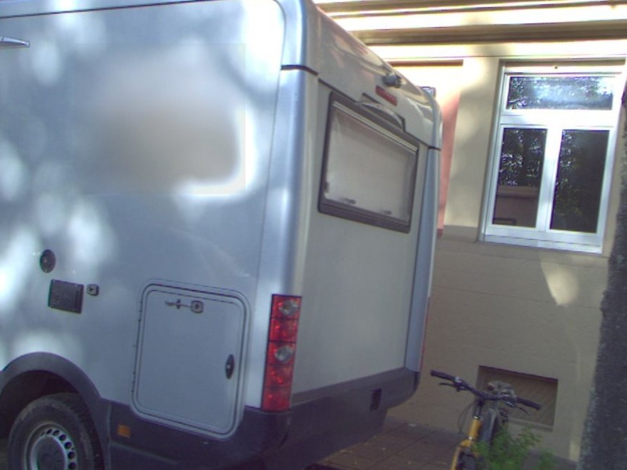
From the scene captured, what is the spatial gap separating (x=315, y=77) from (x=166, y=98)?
2.73 ft

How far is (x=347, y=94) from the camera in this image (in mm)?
3603

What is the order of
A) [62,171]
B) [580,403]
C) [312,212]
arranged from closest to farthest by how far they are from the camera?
1. [312,212]
2. [62,171]
3. [580,403]

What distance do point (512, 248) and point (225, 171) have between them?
426 cm

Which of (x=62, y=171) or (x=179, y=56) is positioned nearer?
(x=179, y=56)

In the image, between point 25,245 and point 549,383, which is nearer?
point 25,245

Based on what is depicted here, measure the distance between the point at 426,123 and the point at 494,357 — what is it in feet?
9.58

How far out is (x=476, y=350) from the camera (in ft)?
22.2

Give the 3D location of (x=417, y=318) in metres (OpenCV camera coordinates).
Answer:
(0.71, 0.56, 4.84)

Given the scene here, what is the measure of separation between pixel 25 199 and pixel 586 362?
4.89m

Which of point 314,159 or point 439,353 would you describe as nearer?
point 314,159

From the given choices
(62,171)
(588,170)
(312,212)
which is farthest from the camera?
(588,170)

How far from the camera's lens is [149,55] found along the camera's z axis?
11.7 ft

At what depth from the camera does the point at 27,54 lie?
156 inches

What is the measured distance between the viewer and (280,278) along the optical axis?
3.11m

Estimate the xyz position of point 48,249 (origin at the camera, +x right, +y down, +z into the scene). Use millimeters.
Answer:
(-1449, 77, 3819)

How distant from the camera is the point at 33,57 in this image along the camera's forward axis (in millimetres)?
3990

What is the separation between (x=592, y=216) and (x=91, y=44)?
9576mm

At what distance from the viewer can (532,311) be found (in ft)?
21.5

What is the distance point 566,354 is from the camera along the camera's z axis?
20.9 ft

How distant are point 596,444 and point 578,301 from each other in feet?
4.03

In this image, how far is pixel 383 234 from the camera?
4.24 m

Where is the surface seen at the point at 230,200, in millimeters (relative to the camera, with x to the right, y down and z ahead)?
(-387, -152, 3275)
